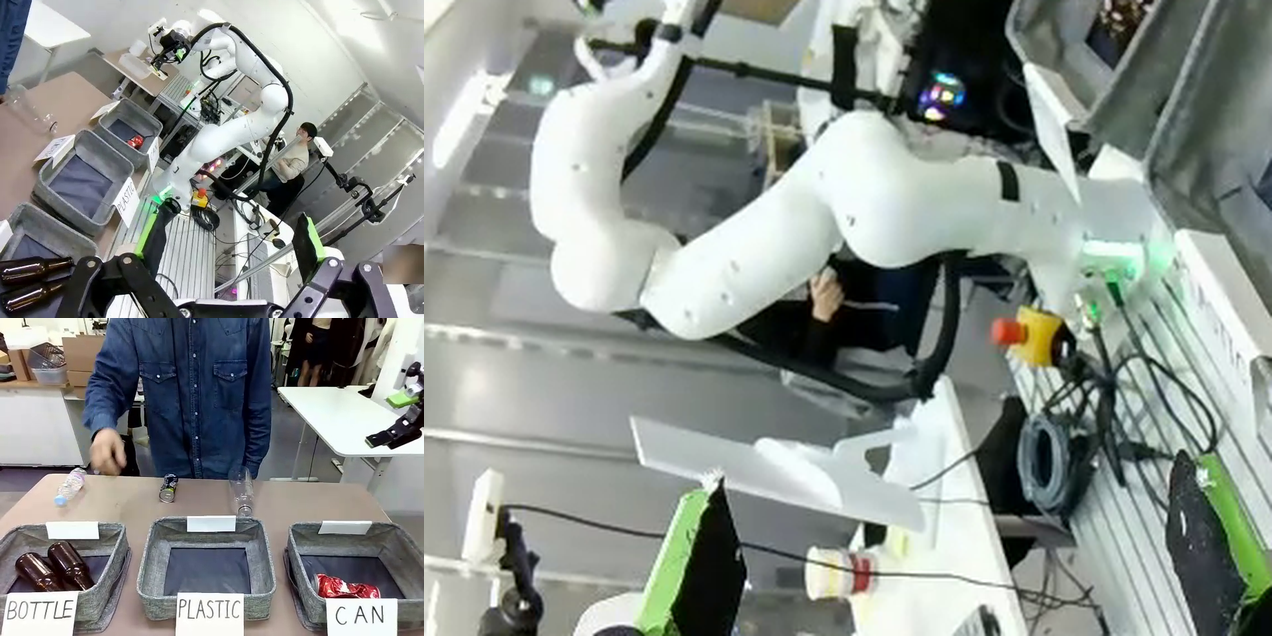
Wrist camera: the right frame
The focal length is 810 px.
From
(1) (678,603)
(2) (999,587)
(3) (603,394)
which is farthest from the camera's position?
(3) (603,394)

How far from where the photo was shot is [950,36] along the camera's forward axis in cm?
191.0

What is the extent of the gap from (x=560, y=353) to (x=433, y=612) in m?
1.395

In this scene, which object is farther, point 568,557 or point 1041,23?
point 568,557

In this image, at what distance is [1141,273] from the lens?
36.97 inches

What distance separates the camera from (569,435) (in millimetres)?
3191

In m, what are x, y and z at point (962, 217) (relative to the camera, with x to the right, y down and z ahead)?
(0.131, -0.117, 0.929)

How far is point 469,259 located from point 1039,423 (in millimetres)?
3449

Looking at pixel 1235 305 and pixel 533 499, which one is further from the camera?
pixel 533 499

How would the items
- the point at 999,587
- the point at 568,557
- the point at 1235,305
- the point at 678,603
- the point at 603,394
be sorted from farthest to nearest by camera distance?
the point at 603,394 → the point at 568,557 → the point at 999,587 → the point at 1235,305 → the point at 678,603

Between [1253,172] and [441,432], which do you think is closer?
[1253,172]

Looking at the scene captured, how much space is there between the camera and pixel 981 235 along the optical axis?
95.1 cm

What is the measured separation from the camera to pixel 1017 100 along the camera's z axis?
80.77 inches

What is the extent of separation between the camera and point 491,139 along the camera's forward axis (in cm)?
461.6

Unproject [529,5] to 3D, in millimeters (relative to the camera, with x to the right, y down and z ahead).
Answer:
(-2523, -2406, 5703)

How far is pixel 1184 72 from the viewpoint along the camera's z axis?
1.831 ft

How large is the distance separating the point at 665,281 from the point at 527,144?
14.178 ft

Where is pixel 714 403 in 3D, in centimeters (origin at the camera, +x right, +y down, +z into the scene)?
(-60.2, 38.4, 361.2)

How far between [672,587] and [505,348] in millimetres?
3621

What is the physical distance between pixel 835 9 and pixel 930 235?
165.2 cm

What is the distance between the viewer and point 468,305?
350.2cm

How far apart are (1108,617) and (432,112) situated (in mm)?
4154

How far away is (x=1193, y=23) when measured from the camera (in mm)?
592
